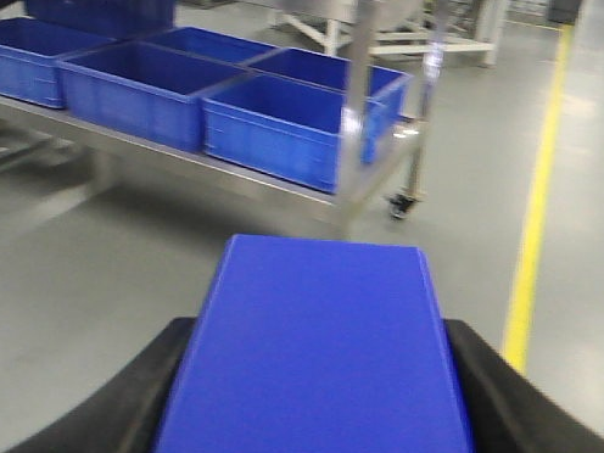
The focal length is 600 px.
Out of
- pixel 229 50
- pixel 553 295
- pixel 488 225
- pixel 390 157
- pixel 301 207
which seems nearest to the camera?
pixel 301 207

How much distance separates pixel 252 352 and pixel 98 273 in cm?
178.2

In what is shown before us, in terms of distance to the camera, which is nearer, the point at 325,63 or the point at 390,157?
the point at 390,157

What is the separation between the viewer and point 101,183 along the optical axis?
2253 millimetres

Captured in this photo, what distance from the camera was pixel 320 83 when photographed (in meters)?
2.005

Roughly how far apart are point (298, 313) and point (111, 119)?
5.677 feet

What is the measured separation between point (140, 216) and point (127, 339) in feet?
2.024

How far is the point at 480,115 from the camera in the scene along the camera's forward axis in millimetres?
3272

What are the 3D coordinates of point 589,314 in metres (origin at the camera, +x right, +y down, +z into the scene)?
(0.876, 0.269, 1.830)

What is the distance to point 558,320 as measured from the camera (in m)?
1.788

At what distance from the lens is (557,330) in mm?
1749

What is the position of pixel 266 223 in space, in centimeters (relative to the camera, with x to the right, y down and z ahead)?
(-12.5, -1.1, 211.2)

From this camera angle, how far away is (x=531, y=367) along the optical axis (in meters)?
1.609

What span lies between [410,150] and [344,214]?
0.605 meters

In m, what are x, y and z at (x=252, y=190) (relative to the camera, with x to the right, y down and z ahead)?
(-0.126, -0.092, 1.548)

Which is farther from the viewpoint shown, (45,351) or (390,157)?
(390,157)

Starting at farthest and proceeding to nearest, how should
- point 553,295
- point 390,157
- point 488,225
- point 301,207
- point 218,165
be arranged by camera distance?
point 488,225
point 553,295
point 390,157
point 218,165
point 301,207

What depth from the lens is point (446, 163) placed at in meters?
2.687

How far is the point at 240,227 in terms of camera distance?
2073mm

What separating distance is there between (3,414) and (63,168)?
119.5 centimetres

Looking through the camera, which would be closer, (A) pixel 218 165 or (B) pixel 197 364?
(B) pixel 197 364

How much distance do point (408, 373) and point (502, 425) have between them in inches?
1.03

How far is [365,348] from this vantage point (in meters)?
0.118
